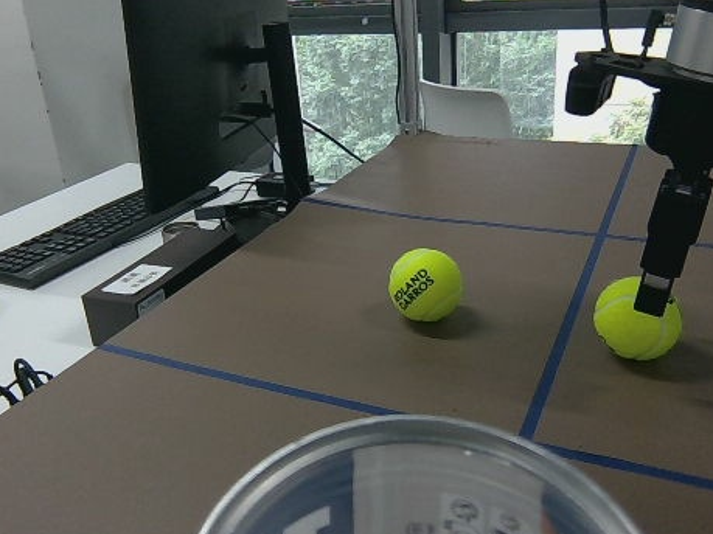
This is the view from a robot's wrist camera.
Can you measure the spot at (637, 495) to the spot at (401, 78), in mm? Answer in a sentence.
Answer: The distance is about 967 mm.
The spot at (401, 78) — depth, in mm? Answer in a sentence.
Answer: I'd say 1293 mm.
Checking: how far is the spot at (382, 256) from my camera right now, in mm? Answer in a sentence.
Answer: That's 827 mm.
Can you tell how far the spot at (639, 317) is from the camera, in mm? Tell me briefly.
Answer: Somewhere near 573 mm.
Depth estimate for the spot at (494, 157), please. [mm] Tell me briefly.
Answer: Roughly 1137 mm.
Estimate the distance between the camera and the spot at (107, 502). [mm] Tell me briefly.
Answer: 488 mm, roughly.
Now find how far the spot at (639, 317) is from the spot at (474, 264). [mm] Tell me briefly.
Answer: Close to 241 mm.
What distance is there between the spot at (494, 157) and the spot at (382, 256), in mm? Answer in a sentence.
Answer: It's about 398 mm.
